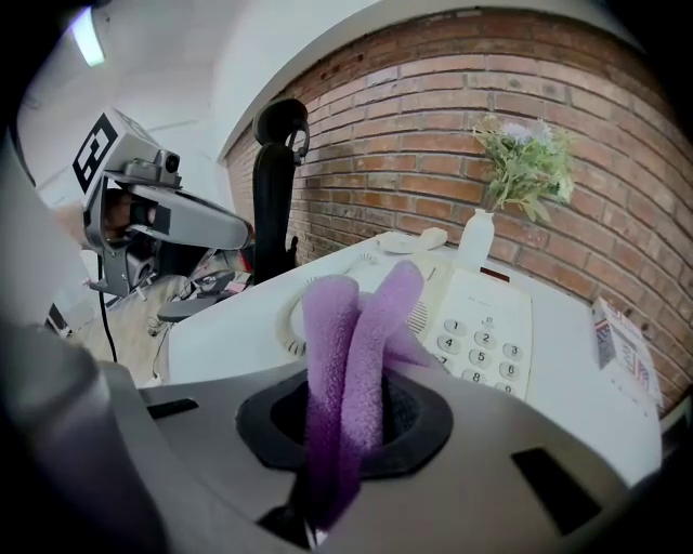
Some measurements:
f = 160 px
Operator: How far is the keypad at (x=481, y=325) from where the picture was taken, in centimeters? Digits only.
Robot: 12.1
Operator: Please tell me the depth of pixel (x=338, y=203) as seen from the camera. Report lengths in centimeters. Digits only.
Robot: 64.9
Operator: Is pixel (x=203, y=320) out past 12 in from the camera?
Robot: no
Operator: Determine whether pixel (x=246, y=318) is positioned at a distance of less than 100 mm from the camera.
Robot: no
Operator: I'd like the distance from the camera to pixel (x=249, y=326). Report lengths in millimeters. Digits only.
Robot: 189
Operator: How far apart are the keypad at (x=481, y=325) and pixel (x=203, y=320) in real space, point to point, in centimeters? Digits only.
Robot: 34.3
